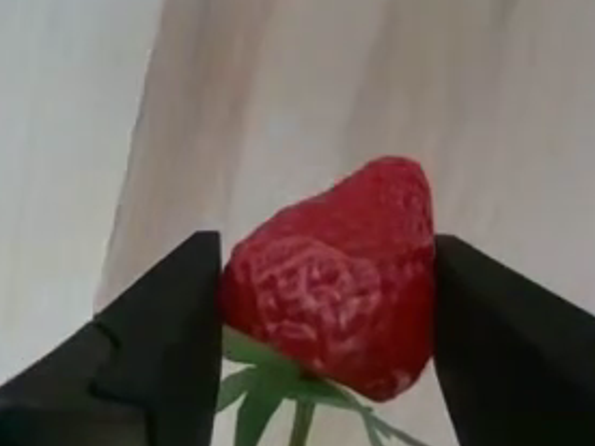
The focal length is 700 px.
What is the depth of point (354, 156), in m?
0.16
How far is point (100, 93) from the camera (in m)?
0.16
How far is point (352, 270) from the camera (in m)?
0.09
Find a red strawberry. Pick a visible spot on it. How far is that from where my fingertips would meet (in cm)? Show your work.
Where the fingertips would meet: at (335, 273), depth ≈ 11.0 cm
Red strawberry: at (324, 294), depth ≈ 8.9 cm
Forward = object depth - fingertip depth = 8.9 - 11.0 = -2.1 cm
Right of the fingertips ≈ -0.3 cm
Down from the fingertips ≈ -0.1 cm
Distance = sqrt(forward^2 + right^2 + down^2) = sqrt((-2.1)^2 + (-0.3)^2 + (-0.1)^2) = 2.1 cm
